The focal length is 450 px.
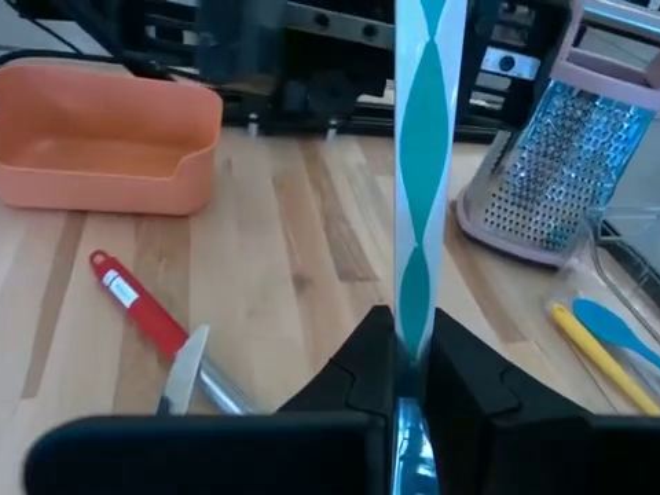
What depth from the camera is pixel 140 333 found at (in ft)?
1.133

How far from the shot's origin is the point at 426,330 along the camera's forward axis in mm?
81

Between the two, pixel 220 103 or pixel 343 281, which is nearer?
pixel 343 281

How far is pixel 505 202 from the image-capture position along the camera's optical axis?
479 millimetres

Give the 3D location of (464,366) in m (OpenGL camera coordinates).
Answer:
(0.021, -0.019, -0.069)

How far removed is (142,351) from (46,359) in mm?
60

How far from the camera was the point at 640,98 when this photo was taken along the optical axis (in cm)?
38.0

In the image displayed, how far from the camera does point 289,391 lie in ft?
1.076

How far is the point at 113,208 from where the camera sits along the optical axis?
430mm

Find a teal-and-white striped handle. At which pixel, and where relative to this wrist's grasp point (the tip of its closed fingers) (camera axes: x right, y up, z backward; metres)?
(415, 206), offset (-0.005, 0.026, 0.032)

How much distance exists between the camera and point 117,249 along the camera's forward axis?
0.407 metres

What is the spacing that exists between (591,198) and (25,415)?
0.520 metres

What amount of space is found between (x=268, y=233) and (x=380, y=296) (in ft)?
0.429

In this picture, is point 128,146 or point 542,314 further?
point 128,146

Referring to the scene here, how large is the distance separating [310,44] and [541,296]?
0.368 meters

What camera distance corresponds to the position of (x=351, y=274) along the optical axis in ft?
1.417

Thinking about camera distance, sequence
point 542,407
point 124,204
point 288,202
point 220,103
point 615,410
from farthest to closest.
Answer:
point 288,202
point 220,103
point 124,204
point 615,410
point 542,407

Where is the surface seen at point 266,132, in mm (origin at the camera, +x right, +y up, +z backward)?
(-85, 155, -612)
